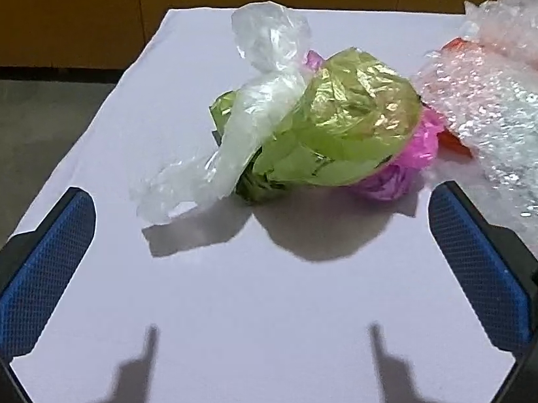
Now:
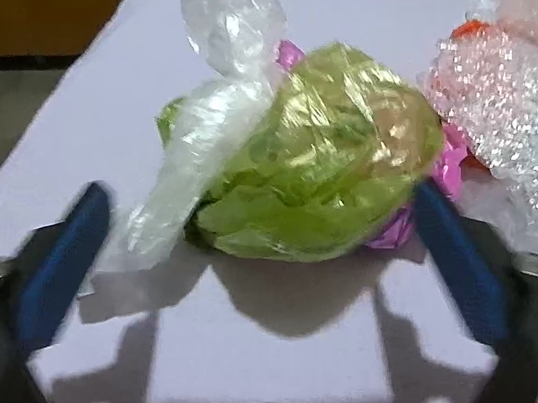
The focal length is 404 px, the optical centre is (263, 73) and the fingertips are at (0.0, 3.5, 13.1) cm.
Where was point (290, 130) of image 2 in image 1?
[320, 103]
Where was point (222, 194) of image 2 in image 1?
[271, 147]
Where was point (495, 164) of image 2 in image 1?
[463, 135]
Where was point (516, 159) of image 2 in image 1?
[479, 132]
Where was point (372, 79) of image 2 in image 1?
[376, 72]
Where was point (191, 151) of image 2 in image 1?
[250, 118]
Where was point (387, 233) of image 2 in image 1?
[386, 186]
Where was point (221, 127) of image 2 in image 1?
[270, 104]
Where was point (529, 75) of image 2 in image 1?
[495, 77]
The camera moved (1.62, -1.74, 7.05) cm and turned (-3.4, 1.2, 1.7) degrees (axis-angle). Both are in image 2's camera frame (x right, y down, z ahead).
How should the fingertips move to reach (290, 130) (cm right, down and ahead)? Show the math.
In image 1: (320, 103)
Lens distortion: small
With the camera's turn undone = (320, 103) rotated by (3.4, -1.2, -1.7) degrees = (312, 77)
Parallax in y = 77 - 130 = -53 px
Pixels from centre = 77 - 73 = 4 px
Depth = (focal length · move down - pixels from centre · move ahead) / parallax = (404 · (-1.74) - 4 · 7.05) / (-53) = (-702.96 - 28.2) / (-53) = -731.16 / (-53) = 13.8 cm
Right of the camera = (x - centre x) · depth / focal length = (290 - 263) · 13.8 / 404 = 0.9 cm
Down from the camera = (y - centre y) · depth / focal length = (130 - 73) · 13.8 / 404 = 1.9 cm
Offset = (right, down, depth) - fingertips = (0.9, 1.9, 13.8) - (0.0, 3.5, 13.1) = (0.9, -1.6, 0.7) cm
Between the fingers? maybe
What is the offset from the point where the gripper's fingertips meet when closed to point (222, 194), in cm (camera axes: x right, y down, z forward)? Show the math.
In image 1: (271, 147)
Lens distortion: small
With the camera's turn undone = (271, 147) rotated by (3.4, -1.2, -1.7) degrees = (264, 122)
Parallax in y = 122 - 194 = -72 px
Pixels from centre = 122 - 73 = 49 px
Depth = (focal length · move down - pixels from centre · move ahead) / parallax = (404 · (-1.74) - 49 · 7.05) / (-72) = (-702.96 - 345.45) / (-72) = -1048.41 / (-72) = 14.6 cm
Right of the camera = (x - centre x) · depth / focal length = (222 - 263) · 14.6 / 404 = -1.5 cm
Down from the camera = (y - centre y) · depth / focal length = (194 - 73) · 14.6 / 404 = 4.4 cm
Offset = (right, down, depth) - fingertips = (-1.5, 4.4, 14.6) - (0.0, 3.5, 13.1) = (-1.5, 0.9, 1.5) cm
Between the fingers? maybe
